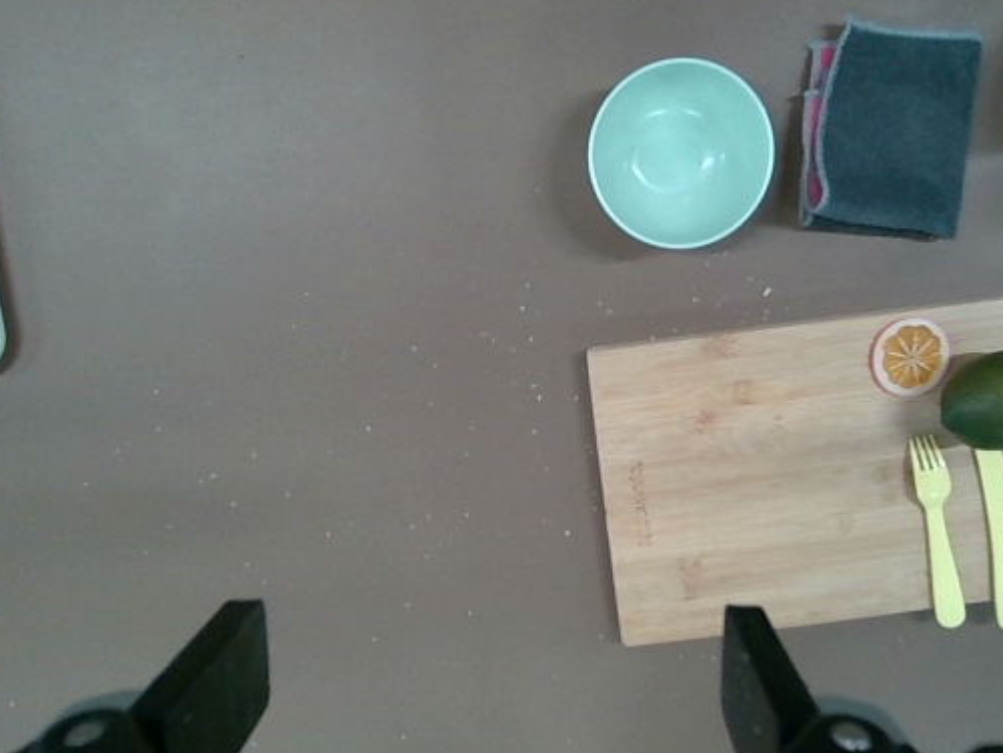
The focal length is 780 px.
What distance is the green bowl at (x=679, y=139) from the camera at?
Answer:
Depth: 530 mm.
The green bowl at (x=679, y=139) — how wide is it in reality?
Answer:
Just about 119 mm.
